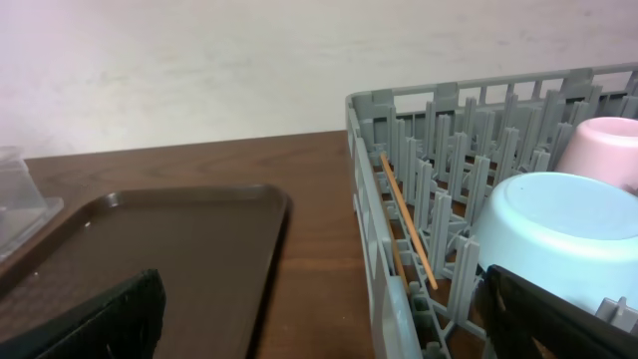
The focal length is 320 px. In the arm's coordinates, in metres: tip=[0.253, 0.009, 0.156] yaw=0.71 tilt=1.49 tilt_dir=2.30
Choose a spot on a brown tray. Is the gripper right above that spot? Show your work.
Brown tray: at (202, 233)
Spot straight below the gripper: below the image
Offset right in the image ≈ -0.164 m
Offset up in the image ≈ 0.244 m
Image right, in the arm's axes = (cos(yaw), sin(yaw)) = (cos(0.71), sin(0.71)) = (0.758, 0.652)
Image up, in the arm's axes = (-sin(yaw), cos(yaw)) = (-0.652, 0.758)
Move = offset right * image right + offset up * image up = -0.164 * (0.758, 0.652) + 0.244 * (-0.652, 0.758) = (-0.283, 0.078) m
Goal = tip + move = (0.253, 0.009) + (-0.283, 0.078) = (-0.030, 0.087) m
Length of the move = sqrt((-0.283)^2 + 0.078^2) = 0.294 m
Lined up (within 0.02 m)? 0.294 >= 0.02, so no
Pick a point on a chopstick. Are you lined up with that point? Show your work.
Chopstick: at (415, 238)
Spot straight below the gripper: below the image
Offset right in the image ≈ 0.076 m
Offset up in the image ≈ 0.184 m
Image right, in the arm's axes = (cos(yaw), sin(yaw)) = (cos(0.71), sin(0.71)) = (0.758, 0.652)
Image up, in the arm's axes = (-sin(yaw), cos(yaw)) = (-0.652, 0.758)
Move = offset right * image right + offset up * image up = 0.076 * (0.758, 0.652) + 0.184 * (-0.652, 0.758) = (-0.062, 0.189) m
Goal = tip + move = (0.253, 0.009) + (-0.062, 0.189) = (0.191, 0.198) m
Length of the move = sqrt((-0.062)^2 + 0.189^2) = 0.199 m
Lined up (within 0.02 m)? 0.199 >= 0.02, so no
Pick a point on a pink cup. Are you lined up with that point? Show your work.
Pink cup: at (599, 158)
Spot straight below the gripper: below the image
Offset right in the image ≈ 0.231 m
Offset up in the image ≈ 0.183 m
Image right, in the arm's axes = (cos(yaw), sin(yaw)) = (cos(0.71), sin(0.71)) = (0.758, 0.652)
Image up, in the arm's axes = (-sin(yaw), cos(yaw)) = (-0.652, 0.758)
Move = offset right * image right + offset up * image up = 0.231 * (0.758, 0.652) + 0.183 * (-0.652, 0.758) = (0.056, 0.289) m
Goal = tip + move = (0.253, 0.009) + (0.056, 0.289) = (0.309, 0.298) m
Length of the move = sqrt(0.056^2 + 0.289^2) = 0.294 m
Lined up (within 0.02 m)? 0.294 >= 0.02, so no
